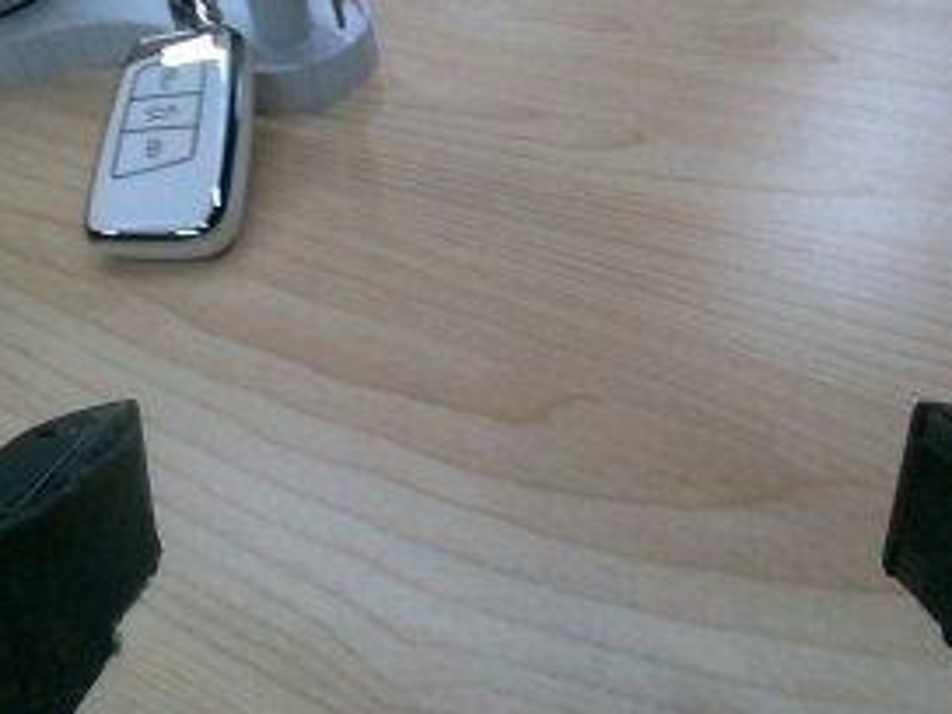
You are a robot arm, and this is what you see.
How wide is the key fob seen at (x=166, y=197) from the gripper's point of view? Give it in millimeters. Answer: 39 millimeters
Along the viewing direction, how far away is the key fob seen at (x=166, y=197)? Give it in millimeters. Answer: 197 millimeters
